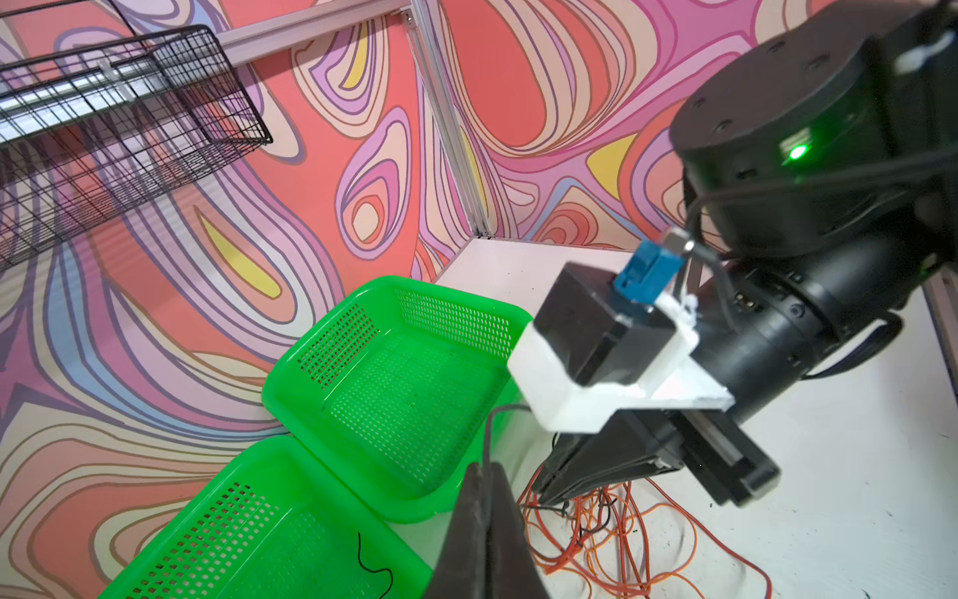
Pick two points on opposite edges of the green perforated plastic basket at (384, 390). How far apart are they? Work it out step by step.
Physical span ≈ 27.2 cm
Edges: (339, 477), (451, 289)
Span in pixels = √((451 − 339)² + (477 − 289)²) = 219 px
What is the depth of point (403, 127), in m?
0.65
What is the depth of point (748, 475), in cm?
12.4
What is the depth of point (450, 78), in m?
0.66
